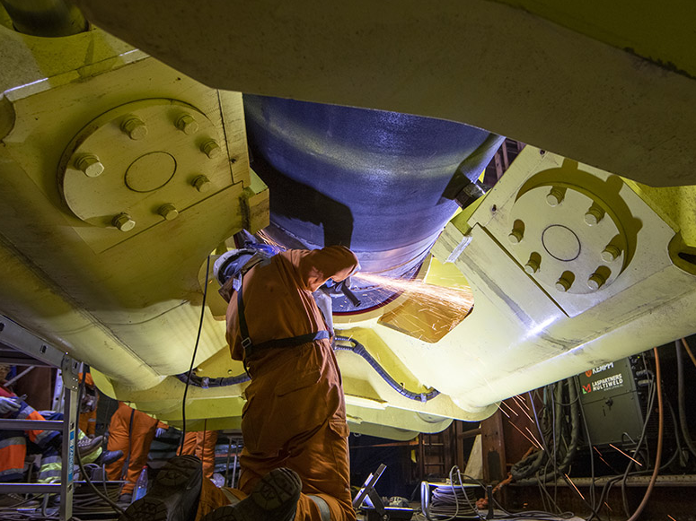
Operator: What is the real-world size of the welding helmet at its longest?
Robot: around 0.26 m
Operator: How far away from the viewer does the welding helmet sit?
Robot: around 2.55 m
